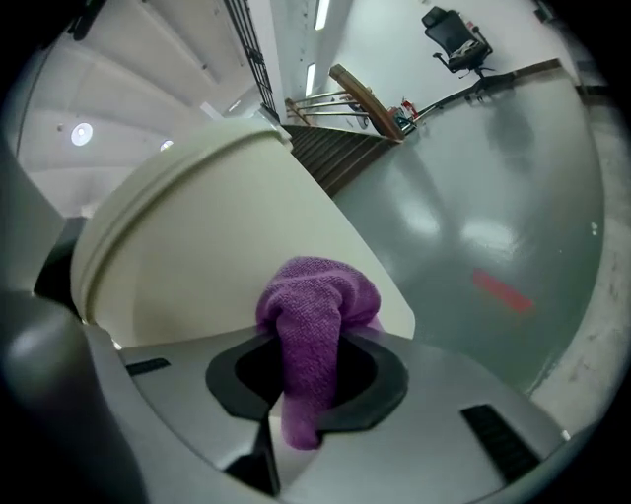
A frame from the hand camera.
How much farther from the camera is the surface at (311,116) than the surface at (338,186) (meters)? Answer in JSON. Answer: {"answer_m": 1.05}
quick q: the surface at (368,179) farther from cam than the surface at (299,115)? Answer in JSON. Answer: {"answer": false}
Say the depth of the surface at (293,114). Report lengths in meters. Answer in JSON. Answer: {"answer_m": 3.26}
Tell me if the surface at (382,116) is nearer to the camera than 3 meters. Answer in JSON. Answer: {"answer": true}
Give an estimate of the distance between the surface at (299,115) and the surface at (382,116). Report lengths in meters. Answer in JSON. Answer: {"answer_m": 2.50}
